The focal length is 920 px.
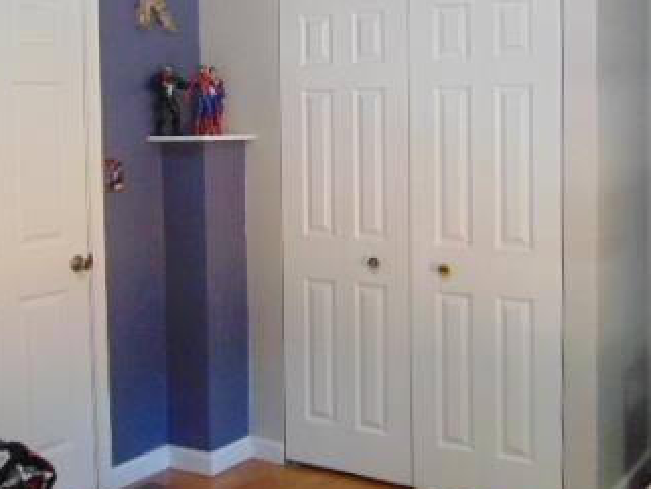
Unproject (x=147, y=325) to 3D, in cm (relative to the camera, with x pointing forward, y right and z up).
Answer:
(381, -74, -33)

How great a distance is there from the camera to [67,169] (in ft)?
11.0

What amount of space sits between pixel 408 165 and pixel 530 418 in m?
1.01

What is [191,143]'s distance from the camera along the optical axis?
145 inches

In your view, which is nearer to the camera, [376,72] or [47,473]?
[47,473]

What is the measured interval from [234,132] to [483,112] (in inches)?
44.8

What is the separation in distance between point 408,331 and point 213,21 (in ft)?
5.03

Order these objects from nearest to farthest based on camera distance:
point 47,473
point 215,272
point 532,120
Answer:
point 47,473
point 532,120
point 215,272

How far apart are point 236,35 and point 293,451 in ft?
5.80

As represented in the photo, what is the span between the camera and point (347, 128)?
11.8 feet

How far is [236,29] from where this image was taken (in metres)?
3.79

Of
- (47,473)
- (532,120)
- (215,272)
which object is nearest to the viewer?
(47,473)

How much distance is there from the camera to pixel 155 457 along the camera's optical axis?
3889mm

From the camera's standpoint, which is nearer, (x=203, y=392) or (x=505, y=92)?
(x=505, y=92)

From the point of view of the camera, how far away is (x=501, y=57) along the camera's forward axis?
3.24 m

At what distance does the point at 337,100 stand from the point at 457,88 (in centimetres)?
51

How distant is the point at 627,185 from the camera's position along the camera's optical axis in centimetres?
342

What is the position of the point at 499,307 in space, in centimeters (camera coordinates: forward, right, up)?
(338, 63, -22)

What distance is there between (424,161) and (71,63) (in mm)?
1364

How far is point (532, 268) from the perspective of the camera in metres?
3.30

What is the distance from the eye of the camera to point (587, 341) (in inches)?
128

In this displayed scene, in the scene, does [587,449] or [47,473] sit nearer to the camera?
[47,473]

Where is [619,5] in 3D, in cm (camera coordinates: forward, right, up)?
(326, 105, 85)
